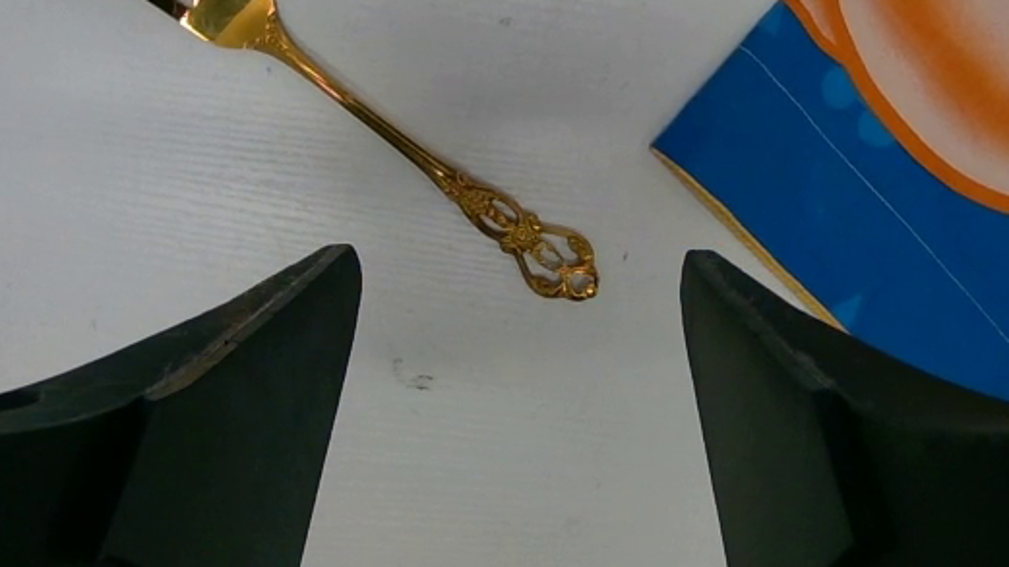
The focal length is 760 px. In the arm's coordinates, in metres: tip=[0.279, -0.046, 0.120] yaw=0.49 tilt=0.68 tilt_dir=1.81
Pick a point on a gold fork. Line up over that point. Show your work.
Gold fork: pixel (384, 128)
Where the gripper would land: (469, 157)
Gap right in the picture ≈ -0.027 m
Gap up in the picture ≈ 0.011 m
Picture right, in the arm's axes = (cos(yaw), sin(yaw)) = (cos(0.49), sin(0.49)) = (0.882, 0.471)
Picture up, in the arm's axes = (-sin(yaw), cos(yaw)) = (-0.471, 0.882)
Move = gap right · picture right + gap up · picture up = -0.027 · (0.882, 0.471) + 0.011 · (-0.471, 0.882) = (-0.029, -0.003) m
Target = tip + move = (0.279, -0.046) + (-0.029, -0.003) = (0.250, -0.049) m
Distance to move = √((-0.029)² + (-0.003)²) = 0.029 m
Lined up to begin with (within 0.02 m)? 0.029 ≥ 0.02, so no
